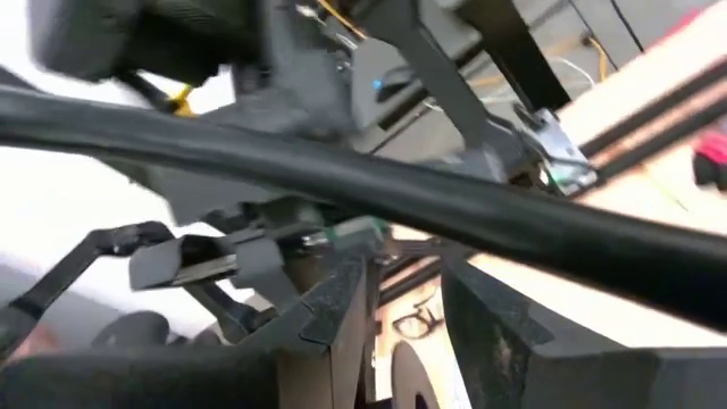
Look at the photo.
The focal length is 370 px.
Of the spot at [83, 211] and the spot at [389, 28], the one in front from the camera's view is the spot at [389, 28].
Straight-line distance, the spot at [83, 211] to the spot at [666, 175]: 276.5cm.
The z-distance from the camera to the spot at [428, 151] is 234.3cm.
